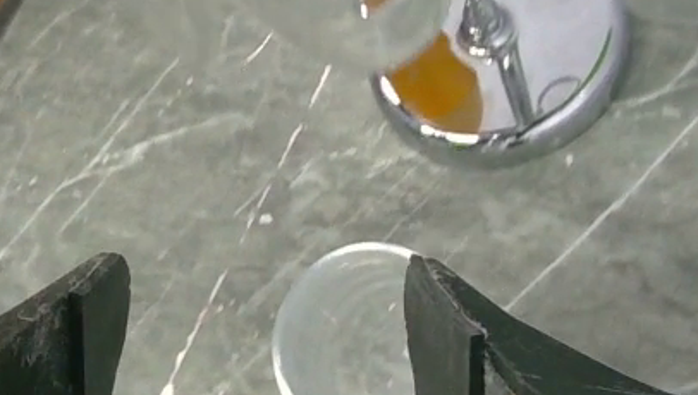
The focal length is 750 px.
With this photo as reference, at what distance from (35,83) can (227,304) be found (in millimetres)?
271

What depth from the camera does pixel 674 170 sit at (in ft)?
1.238

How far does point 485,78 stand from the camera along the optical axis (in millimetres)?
411

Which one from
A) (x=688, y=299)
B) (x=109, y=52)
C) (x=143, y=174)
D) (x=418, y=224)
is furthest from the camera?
(x=109, y=52)

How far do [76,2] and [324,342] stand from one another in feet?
1.541

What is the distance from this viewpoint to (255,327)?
431 mm

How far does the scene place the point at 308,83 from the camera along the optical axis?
47.7 centimetres

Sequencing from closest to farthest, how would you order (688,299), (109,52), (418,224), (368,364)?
(368,364) < (688,299) < (418,224) < (109,52)

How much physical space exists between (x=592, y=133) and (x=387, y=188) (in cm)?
11.3

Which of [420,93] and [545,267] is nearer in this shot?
[545,267]

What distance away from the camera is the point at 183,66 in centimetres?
52.3

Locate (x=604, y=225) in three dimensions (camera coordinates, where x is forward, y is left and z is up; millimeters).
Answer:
(380, -126, -14)

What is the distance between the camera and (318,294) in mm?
229

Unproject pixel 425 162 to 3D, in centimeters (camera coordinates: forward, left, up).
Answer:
(42.8, -4.3, 2.0)

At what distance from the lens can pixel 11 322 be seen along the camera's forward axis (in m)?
0.102

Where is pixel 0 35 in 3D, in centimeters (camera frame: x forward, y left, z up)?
(61.4, 29.9, 13.9)

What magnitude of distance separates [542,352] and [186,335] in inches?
14.82

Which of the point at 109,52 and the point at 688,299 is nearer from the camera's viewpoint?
the point at 688,299

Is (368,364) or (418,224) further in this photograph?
(418,224)

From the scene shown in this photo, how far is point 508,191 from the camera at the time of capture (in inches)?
15.91

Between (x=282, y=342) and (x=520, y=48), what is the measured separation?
9.81 inches

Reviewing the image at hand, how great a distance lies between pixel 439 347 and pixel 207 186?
1.251 ft

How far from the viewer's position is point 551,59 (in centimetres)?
40.1
